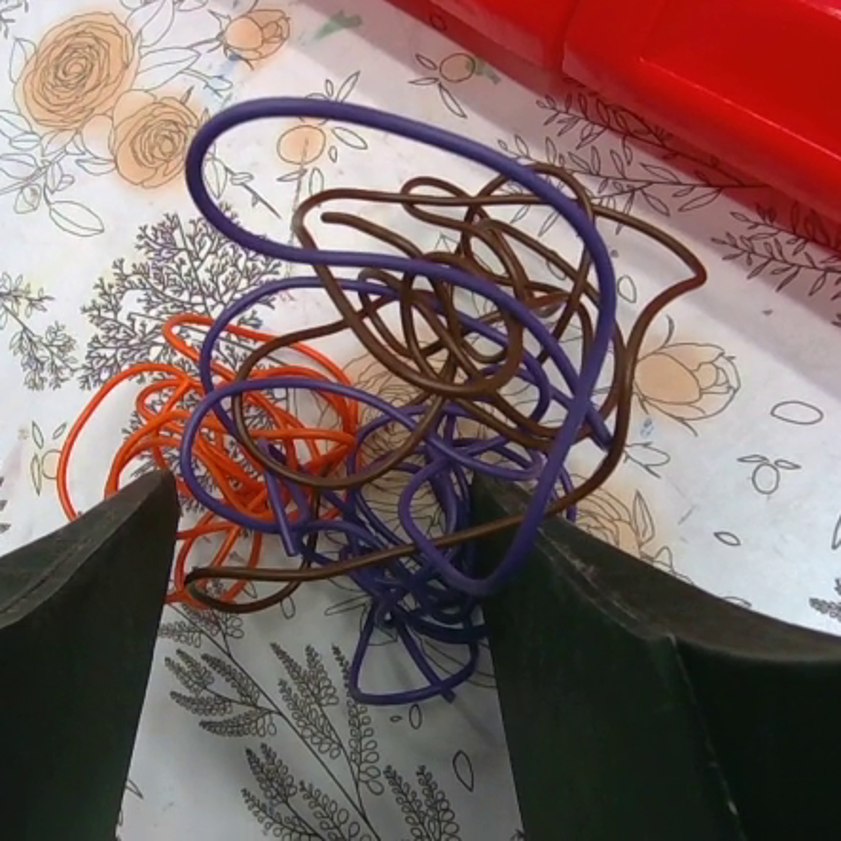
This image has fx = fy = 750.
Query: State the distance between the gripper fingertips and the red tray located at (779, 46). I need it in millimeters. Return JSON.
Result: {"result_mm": 109}
